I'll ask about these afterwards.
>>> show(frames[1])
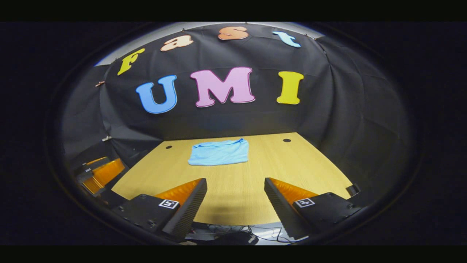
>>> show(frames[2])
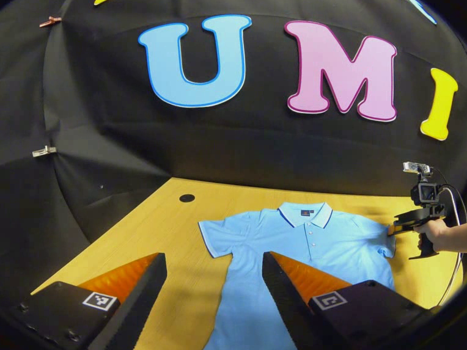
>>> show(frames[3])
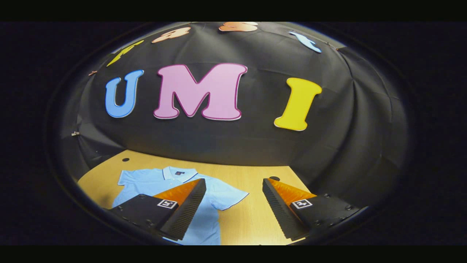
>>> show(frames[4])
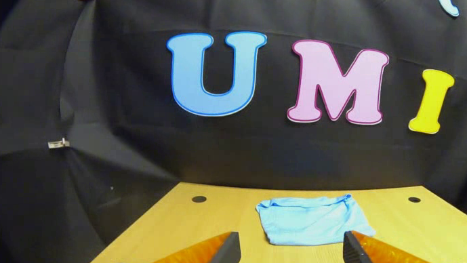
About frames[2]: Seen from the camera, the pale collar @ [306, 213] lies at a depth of 58.7 centimetres.
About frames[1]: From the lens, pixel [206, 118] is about 74.5 centimetres away.
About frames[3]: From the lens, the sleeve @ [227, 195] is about 39.7 centimetres away.
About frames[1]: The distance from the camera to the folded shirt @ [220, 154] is 69.1 centimetres.
